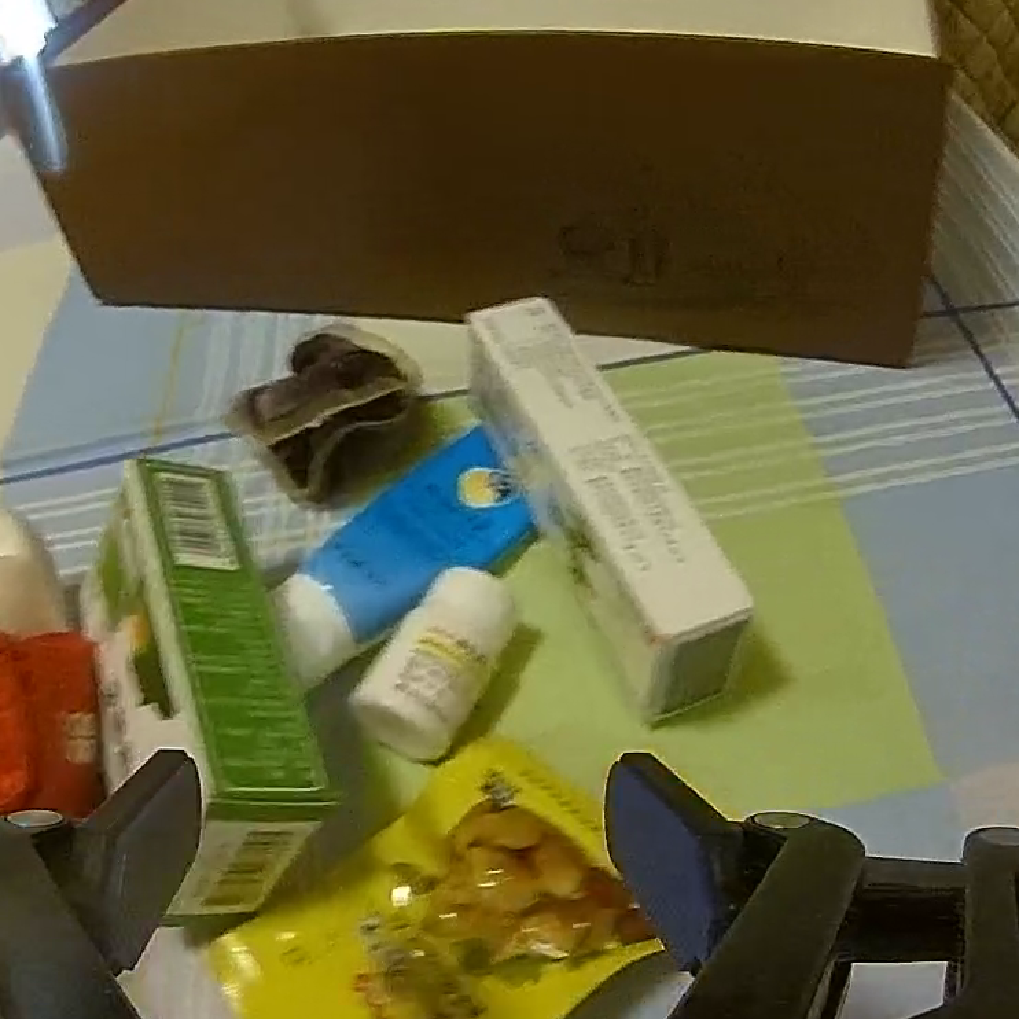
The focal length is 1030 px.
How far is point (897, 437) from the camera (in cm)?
30.6
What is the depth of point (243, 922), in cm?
24.7
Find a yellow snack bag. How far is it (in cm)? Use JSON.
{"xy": [473, 880], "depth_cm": 22.5}
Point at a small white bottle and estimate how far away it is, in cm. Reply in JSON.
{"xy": [441, 661], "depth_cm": 26.0}
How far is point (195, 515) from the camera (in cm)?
27.4
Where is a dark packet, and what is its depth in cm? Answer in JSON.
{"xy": [328, 403], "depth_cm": 30.7}
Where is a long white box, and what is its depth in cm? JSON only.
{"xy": [607, 510], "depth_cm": 25.6}
